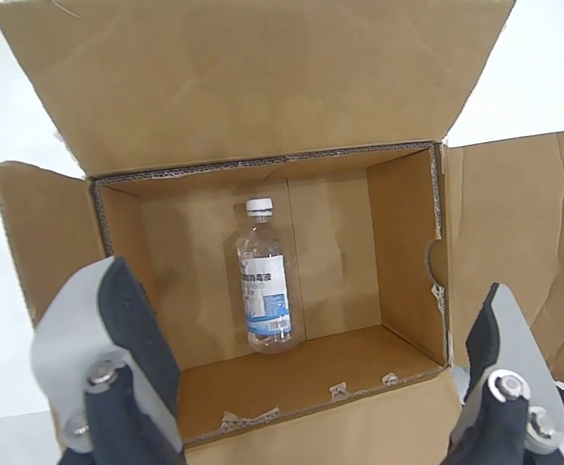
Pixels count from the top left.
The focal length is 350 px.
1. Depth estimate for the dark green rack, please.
can't see any dark green rack
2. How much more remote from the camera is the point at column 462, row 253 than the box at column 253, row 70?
10.0 cm
